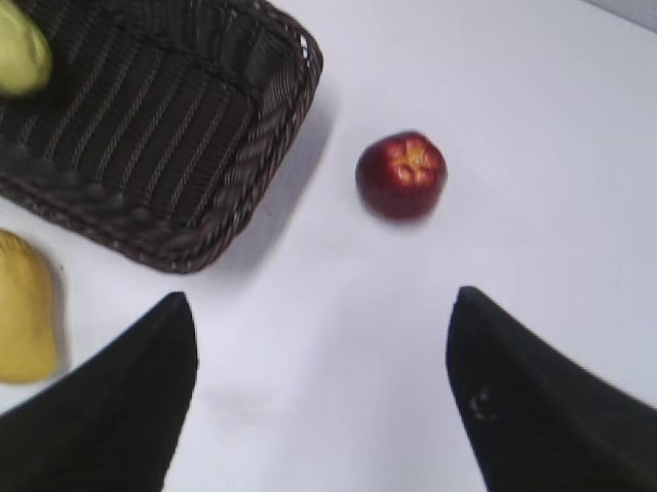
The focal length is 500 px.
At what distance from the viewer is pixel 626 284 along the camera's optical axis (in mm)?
406

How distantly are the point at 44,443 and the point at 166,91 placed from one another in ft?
1.12

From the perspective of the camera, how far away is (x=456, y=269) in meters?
0.40

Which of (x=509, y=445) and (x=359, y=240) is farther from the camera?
(x=359, y=240)

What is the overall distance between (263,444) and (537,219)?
0.27 meters

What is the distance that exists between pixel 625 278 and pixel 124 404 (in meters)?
0.42

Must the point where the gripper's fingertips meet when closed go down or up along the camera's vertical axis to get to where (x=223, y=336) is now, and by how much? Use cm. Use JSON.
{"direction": "down", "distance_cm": 5.7}

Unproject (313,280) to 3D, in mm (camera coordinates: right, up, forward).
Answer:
(-13, -41, 385)

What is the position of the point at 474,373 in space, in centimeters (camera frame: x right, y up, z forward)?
(3.0, -3.0, 10.4)

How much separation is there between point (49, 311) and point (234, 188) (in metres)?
0.16

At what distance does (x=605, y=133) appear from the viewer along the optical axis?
41.0 cm

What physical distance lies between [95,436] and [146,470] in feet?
0.08

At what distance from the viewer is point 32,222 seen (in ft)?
1.21

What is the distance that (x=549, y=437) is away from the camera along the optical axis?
73 millimetres

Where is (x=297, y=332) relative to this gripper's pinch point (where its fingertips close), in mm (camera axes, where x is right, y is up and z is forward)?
(-24, -55, 261)

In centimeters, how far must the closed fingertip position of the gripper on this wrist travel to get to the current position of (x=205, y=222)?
19.5

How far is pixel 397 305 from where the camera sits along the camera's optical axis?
1.278 feet

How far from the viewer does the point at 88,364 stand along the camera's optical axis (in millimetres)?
88

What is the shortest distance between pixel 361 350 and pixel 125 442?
1.030ft

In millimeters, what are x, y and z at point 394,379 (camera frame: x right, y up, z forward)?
(49, -117, 387)

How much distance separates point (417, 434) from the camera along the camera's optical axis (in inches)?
15.25

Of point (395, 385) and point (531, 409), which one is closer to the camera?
point (531, 409)

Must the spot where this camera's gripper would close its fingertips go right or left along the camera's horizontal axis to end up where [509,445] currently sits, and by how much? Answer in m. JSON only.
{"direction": "right", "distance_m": 0.032}

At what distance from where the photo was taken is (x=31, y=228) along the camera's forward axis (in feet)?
1.21
